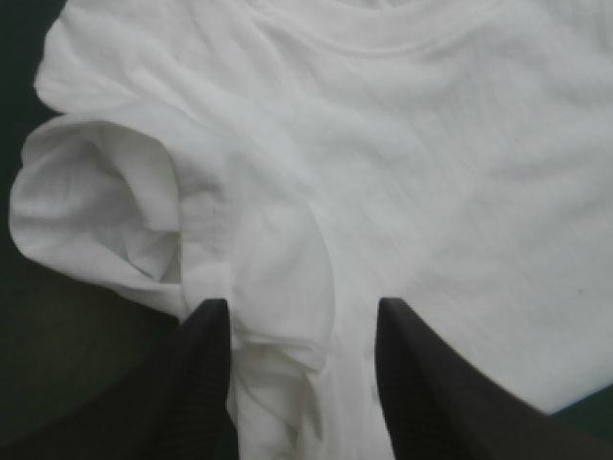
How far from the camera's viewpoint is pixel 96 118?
164 mm

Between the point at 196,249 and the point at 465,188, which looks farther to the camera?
the point at 465,188

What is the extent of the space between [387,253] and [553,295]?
91 mm

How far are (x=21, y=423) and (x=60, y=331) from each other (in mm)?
49

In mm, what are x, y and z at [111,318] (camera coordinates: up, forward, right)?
(-42, 233, -94)

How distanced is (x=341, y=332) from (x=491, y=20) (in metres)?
0.167

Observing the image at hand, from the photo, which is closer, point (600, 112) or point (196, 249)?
point (196, 249)

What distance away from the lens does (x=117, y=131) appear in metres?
0.171

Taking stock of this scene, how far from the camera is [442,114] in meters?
0.233

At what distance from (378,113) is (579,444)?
18.4 cm

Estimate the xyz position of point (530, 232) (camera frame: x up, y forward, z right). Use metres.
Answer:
(-0.001, 0.248, 0.114)

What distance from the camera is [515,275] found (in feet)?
0.819

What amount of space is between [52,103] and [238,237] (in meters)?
0.092

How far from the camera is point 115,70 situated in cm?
20.0

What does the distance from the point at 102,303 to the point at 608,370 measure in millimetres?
263

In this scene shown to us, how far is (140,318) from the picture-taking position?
9.23 inches

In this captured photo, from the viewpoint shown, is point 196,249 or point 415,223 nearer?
point 196,249

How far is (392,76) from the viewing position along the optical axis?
0.226 m

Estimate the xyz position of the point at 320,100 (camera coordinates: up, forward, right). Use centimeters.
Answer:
(6.1, 22.3, 0.7)

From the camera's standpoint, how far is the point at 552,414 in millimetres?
263

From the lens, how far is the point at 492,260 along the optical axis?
9.73 inches
